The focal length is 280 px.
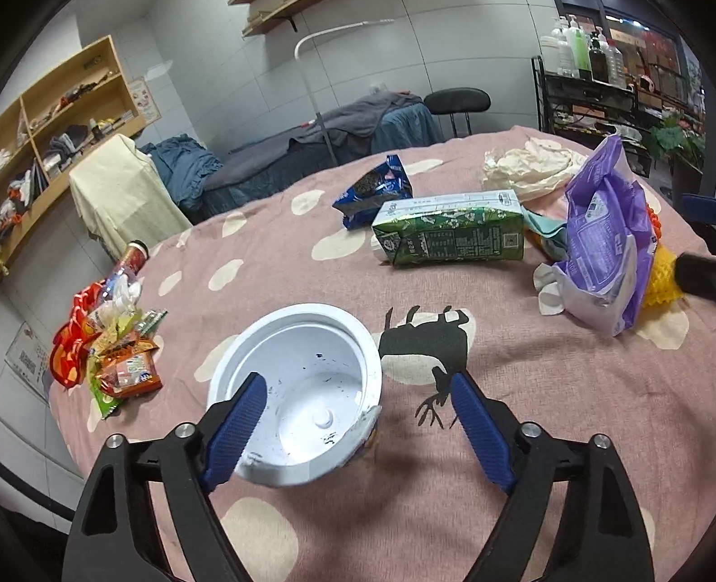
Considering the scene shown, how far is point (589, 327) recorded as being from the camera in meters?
0.120

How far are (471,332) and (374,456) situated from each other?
8.4 centimetres

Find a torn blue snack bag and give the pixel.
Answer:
[376, 190]

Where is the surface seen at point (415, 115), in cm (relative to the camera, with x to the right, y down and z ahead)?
(23.9, -73.9, 98.2)

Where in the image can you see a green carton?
(448, 232)

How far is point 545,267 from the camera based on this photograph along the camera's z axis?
0.154 metres

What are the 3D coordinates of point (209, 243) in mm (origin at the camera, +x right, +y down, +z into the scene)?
(-225, -73, 373)

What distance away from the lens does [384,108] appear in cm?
83.2

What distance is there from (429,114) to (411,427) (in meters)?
1.344

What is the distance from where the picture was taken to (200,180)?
52.58 inches

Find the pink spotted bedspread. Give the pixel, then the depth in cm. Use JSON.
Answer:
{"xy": [433, 494], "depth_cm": 9.2}

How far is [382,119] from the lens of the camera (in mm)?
834

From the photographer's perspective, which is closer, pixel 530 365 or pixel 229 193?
pixel 530 365

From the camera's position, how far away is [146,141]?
5.637 ft

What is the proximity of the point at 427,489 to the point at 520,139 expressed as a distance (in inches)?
16.63

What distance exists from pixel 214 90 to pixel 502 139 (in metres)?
2.464

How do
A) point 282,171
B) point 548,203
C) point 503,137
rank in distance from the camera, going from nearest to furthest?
point 548,203 < point 503,137 < point 282,171

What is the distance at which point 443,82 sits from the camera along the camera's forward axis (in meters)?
1.052

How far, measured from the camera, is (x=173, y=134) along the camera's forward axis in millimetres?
1941

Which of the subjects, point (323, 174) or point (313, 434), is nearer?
point (313, 434)
